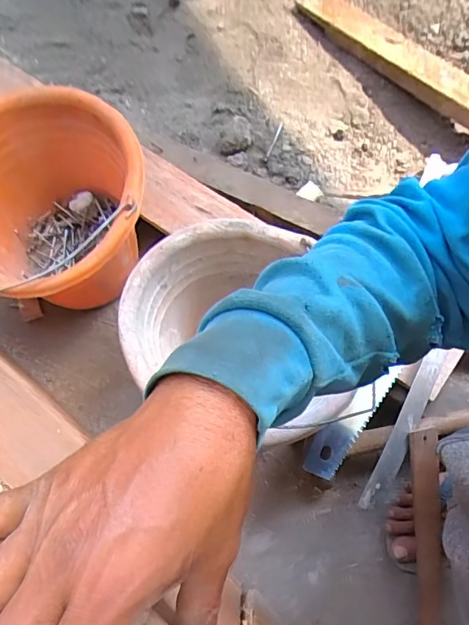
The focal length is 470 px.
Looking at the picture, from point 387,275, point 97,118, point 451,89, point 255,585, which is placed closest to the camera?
point 387,275

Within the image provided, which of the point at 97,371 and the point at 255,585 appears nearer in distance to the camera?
the point at 255,585

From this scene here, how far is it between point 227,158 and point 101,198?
20.3 cm

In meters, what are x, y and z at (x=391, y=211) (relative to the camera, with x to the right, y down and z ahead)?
(0.099, -0.059, 0.306)

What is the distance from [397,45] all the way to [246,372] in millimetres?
790

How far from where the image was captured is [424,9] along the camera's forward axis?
2.810 ft

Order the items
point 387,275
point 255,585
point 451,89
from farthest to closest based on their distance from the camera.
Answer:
1. point 451,89
2. point 255,585
3. point 387,275

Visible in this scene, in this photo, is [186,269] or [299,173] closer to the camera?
[186,269]

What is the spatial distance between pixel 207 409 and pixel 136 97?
0.78 meters

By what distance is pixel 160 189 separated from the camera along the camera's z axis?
72.7cm

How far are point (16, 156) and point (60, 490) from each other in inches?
23.18

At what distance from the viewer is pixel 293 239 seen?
53.9 cm

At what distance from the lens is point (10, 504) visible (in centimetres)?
18.1

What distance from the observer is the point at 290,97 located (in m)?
0.84

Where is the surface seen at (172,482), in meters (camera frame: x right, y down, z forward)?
(-0.024, 0.065, 0.171)

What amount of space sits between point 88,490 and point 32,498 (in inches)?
0.95

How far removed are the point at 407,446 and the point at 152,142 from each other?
0.57 meters

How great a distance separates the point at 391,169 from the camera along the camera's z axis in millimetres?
785

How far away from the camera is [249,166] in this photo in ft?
2.60

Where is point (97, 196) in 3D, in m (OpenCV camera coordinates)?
(-0.187, -0.149, 0.726)

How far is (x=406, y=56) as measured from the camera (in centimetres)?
80.1

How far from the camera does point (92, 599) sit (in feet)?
0.49

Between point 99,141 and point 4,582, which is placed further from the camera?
point 99,141
